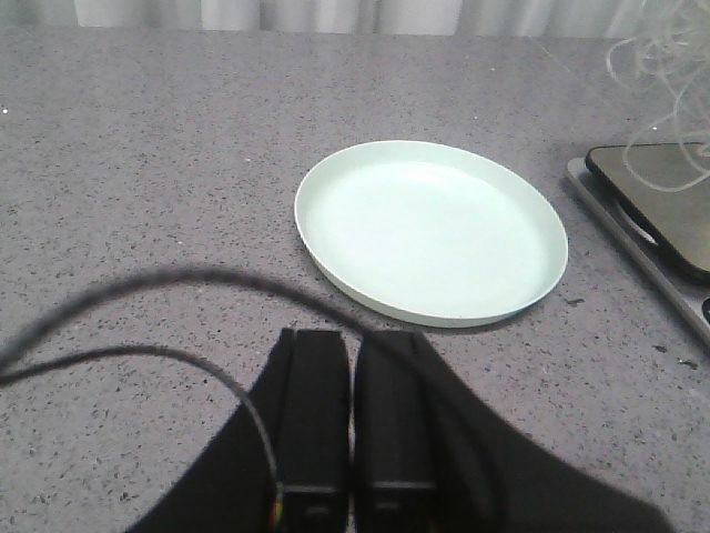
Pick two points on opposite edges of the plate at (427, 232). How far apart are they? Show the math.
True span ≈ 17.7 cm
Edges: (296, 200), (564, 268)
Span in the image = √((564 − 296)² + (268 − 200)²) = 276 px
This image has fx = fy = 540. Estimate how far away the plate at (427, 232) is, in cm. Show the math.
Depth = focal length × true span ÷ span in the image = 540 × 17.7 ÷ 276 = 34.6 cm
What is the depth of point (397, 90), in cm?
55.0
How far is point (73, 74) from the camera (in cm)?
50.0
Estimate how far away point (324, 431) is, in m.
0.084
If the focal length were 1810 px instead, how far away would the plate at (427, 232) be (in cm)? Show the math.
Depth = focal length × true span ÷ span in the image = 1810 × 17.7 ÷ 276 = 116.1 cm
